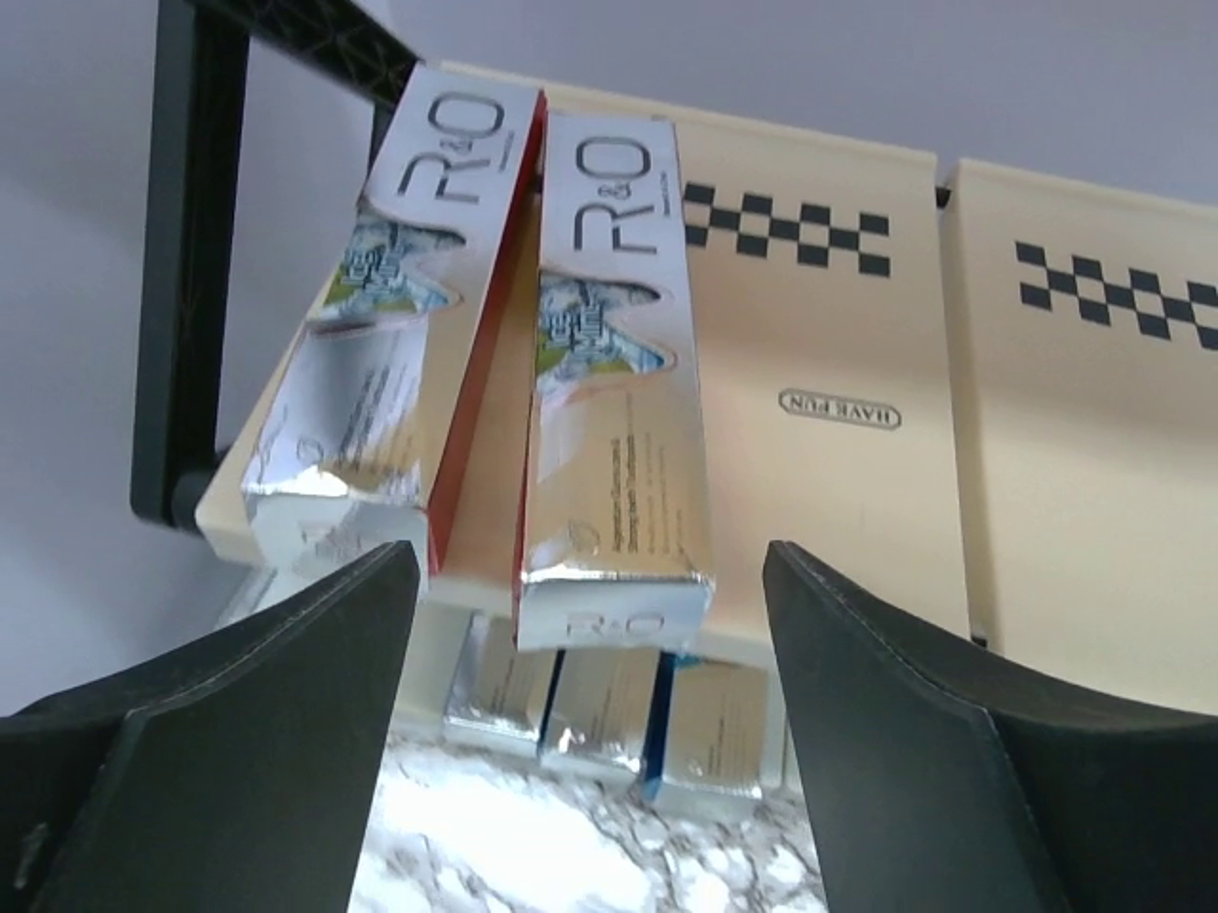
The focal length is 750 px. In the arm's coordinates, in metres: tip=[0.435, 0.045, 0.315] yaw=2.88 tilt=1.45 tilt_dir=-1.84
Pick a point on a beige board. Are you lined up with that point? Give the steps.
Beige board: pixel (1089, 419)
Going straight down, the gripper lands at: (572, 627)
Gap right in the image: about 0.184 m
Gap up in the image: about 0.094 m
Image right, in the arm's axes = (cos(yaw), sin(yaw)) = (cos(2.88), sin(2.88)) = (-0.966, 0.259)
Image up, in the arm's axes = (-sin(yaw), cos(yaw)) = (-0.259, -0.966)
Move = gap right * image right + gap up * image up = 0.184 * (-0.966, 0.259) + 0.094 * (-0.259, -0.966) = (-0.202, -0.043) m
Target = tip + move = (0.435, 0.045) + (-0.202, -0.043) = (0.233, 0.002) m
Length of the move = sqrt((-0.202)^2 + (-0.043)^2) = 0.207 m
Lined up (within 0.02 m)? 0.207 >= 0.02, so no
